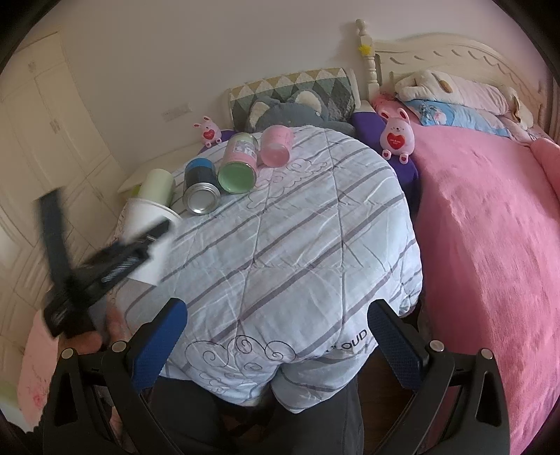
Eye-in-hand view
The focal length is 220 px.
What is the depth value of pixel (216, 323)? Roughly is fine. Tell me briefly.
Answer:
Depth: 217 mm.
What is the depth value of pixel (109, 160)? Roughly is fine. Tell me briefly.
Answer:
Depth: 1549 mm.
What is the depth value of the striped grey quilt at (298, 245)? Roughly is fine. Tell me briefly.
Answer:
Depth: 257 mm.
What is the depth value of pixel (425, 122)? Roughly is fine. Tell me briefly.
Answer:
Depth: 671 mm.
What is the depth value of pixel (281, 288)? Roughly is fine. Tell me briefly.
Answer:
Depth: 224 mm.
What is the depth value of pixel (210, 375)? Roughly is fine. Tell me briefly.
Answer:
Depth: 219 mm.
